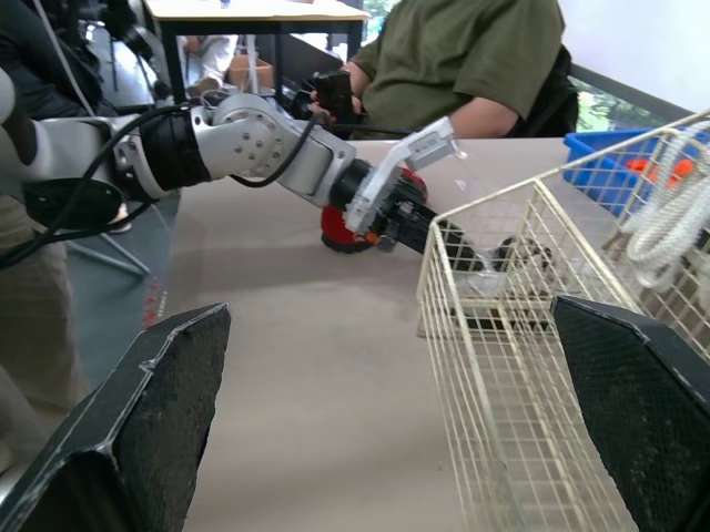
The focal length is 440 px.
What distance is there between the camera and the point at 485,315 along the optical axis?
1.074ft

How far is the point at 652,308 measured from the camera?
9.39 inches

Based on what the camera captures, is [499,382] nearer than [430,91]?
Yes

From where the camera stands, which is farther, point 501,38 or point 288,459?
point 501,38

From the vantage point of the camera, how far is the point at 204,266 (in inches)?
15.81

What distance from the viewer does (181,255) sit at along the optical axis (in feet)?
1.355

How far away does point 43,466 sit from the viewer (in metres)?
0.054

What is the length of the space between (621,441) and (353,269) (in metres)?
0.336

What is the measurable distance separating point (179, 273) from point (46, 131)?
14.6cm

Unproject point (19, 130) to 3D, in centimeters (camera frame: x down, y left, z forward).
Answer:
(-8.9, 21.7, 28.1)

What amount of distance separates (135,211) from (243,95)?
0.431 feet

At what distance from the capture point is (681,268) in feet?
0.671

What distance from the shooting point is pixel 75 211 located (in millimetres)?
320

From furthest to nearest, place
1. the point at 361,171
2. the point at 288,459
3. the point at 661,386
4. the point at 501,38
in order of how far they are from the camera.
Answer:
the point at 501,38 > the point at 361,171 > the point at 288,459 > the point at 661,386

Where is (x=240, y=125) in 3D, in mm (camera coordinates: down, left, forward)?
(-109, 87, 334)

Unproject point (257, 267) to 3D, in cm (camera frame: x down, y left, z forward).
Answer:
(0.1, 8.9, 40.4)

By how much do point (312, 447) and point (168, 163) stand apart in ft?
0.776

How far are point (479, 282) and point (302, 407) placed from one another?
6.14 inches

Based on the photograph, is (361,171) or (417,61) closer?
(361,171)

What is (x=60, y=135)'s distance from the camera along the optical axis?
12.33 inches

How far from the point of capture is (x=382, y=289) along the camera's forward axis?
0.388 metres

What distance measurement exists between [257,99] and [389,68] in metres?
0.676

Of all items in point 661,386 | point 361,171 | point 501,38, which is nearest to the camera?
point 661,386
